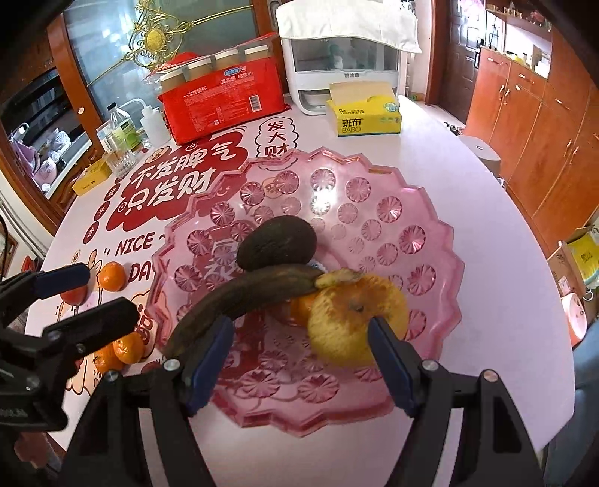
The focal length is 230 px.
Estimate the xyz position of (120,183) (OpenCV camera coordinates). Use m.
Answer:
(-0.467, -0.194, 0.437)

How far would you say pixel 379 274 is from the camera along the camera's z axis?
213mm

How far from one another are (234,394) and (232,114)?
539 millimetres

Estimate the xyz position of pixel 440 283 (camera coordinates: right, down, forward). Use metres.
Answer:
(0.112, 0.020, 0.158)

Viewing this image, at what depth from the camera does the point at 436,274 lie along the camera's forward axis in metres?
0.165

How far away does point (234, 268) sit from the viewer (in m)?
0.242

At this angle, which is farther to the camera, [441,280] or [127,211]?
[127,211]

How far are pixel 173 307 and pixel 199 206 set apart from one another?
0.114 m

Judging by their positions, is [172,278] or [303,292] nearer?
[303,292]

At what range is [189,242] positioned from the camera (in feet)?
0.706

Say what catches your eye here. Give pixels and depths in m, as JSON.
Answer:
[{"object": "large rough-skinned yellow citrus", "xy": [348, 322], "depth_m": 0.128}]

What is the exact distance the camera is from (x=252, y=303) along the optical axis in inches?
6.67

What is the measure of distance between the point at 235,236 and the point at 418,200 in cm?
19.8

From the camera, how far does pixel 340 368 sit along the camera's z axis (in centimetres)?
15.5

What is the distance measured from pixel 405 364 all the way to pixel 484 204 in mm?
341

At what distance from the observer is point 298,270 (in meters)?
0.170

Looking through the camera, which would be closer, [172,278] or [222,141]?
[172,278]

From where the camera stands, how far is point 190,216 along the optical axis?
0.222m
